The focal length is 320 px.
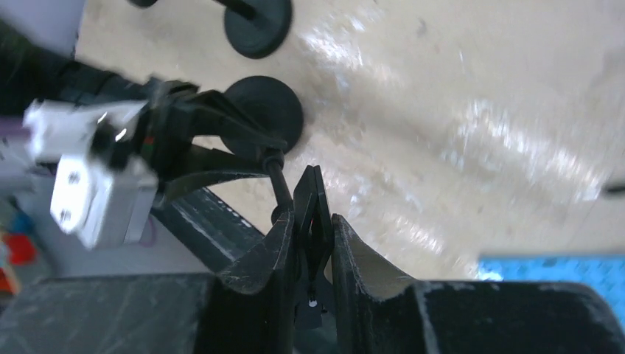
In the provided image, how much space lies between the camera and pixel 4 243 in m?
0.705

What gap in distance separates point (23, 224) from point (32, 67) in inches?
31.23

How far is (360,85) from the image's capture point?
39.4 cm

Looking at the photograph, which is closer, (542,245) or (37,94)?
(37,94)

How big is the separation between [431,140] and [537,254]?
0.160 m

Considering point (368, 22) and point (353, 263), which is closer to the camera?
point (353, 263)

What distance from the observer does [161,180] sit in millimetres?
205

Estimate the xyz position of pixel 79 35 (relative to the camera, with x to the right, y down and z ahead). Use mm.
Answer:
(-482, -293, 637)

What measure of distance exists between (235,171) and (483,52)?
281mm

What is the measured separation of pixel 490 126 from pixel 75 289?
0.374 meters

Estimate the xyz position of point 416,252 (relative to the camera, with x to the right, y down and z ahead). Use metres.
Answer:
(0.116, 0.085, 0.381)

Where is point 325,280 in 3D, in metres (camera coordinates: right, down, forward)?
(0.003, 0.038, 0.122)

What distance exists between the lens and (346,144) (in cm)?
40.9

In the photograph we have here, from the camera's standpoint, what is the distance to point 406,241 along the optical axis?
0.385m

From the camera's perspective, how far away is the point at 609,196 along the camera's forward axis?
0.297m

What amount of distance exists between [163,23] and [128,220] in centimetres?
49.8

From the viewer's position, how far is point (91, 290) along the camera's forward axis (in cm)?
3.3

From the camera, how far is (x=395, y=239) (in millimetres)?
391

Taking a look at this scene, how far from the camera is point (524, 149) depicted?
0.324 m

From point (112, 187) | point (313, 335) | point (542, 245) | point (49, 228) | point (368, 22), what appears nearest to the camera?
point (112, 187)

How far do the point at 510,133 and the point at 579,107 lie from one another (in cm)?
6.1

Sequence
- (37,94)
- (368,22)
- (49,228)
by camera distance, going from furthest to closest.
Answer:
(49,228)
(368,22)
(37,94)
